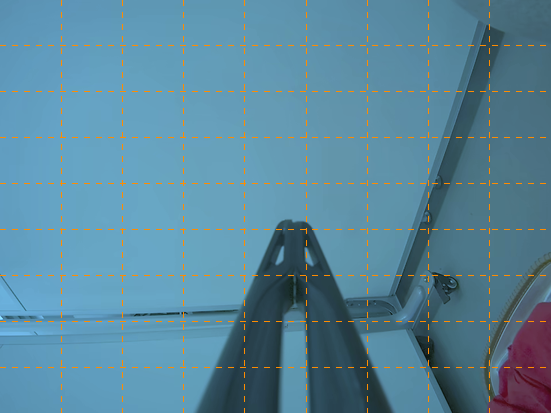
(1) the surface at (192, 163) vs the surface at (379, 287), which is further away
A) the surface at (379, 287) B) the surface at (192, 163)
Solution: A)
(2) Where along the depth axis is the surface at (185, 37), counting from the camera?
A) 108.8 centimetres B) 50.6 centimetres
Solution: B)
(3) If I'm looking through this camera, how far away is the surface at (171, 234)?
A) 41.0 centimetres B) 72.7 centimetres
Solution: B)
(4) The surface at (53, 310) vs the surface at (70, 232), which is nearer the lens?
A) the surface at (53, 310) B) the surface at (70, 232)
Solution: B)
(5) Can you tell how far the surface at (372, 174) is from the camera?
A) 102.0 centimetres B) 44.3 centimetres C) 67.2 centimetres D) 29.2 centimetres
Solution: C)
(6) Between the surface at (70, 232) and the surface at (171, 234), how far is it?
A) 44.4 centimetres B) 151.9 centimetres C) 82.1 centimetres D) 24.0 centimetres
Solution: D)
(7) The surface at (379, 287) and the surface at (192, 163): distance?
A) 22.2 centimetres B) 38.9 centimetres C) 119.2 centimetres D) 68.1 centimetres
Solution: D)
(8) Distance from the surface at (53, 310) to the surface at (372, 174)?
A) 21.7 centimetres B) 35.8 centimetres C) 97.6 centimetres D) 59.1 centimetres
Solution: C)
